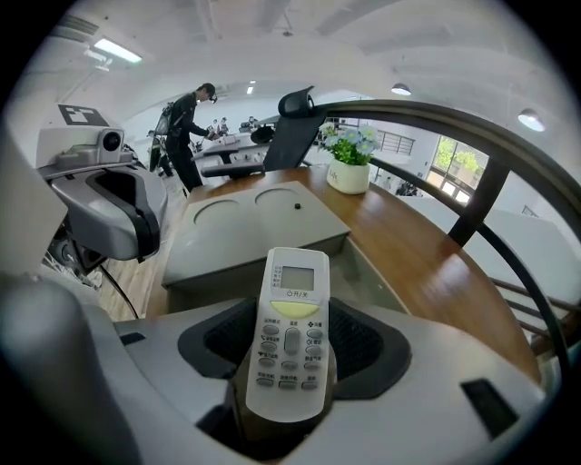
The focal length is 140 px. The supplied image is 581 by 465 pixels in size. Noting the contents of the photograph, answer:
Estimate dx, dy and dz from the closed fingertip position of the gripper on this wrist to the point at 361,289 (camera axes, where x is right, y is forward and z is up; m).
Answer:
(0.093, 0.044, -0.015)

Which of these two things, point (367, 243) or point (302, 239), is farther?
point (367, 243)

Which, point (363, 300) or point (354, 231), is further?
point (354, 231)

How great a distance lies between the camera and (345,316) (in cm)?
6.8

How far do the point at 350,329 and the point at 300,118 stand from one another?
928 mm

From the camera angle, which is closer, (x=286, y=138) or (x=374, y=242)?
(x=374, y=242)

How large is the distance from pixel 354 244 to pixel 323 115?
2.208 feet

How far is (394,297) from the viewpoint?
0.112 metres

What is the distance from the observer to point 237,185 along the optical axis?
1.335 ft

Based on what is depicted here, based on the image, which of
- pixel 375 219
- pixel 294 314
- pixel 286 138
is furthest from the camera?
pixel 286 138

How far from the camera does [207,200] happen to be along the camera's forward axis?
0.780 ft

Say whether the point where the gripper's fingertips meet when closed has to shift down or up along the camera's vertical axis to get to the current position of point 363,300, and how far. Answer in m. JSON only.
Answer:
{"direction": "down", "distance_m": 0.025}

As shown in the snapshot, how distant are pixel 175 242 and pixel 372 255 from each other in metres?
0.288

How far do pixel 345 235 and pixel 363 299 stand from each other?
80 millimetres

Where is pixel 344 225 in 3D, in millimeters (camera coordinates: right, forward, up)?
(69, 173, 10)

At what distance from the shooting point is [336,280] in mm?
163

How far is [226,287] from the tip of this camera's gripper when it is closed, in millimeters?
81

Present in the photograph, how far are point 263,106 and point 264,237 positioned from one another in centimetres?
528.3

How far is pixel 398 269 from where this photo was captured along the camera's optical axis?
0.565ft

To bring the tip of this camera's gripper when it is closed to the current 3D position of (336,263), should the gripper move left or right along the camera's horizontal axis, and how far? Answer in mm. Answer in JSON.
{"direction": "right", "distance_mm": 68}

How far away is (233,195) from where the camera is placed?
0.811ft

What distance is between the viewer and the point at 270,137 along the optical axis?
3.742 feet

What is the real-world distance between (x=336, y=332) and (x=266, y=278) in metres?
0.060

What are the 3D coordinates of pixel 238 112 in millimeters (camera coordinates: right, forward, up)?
(-1659, 3311, 3777)

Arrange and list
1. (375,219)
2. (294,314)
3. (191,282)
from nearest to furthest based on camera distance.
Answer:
(294,314) → (191,282) → (375,219)

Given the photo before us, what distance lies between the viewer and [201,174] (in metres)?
0.396

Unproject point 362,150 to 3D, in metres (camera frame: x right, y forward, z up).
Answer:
(0.150, 0.246, 0.175)
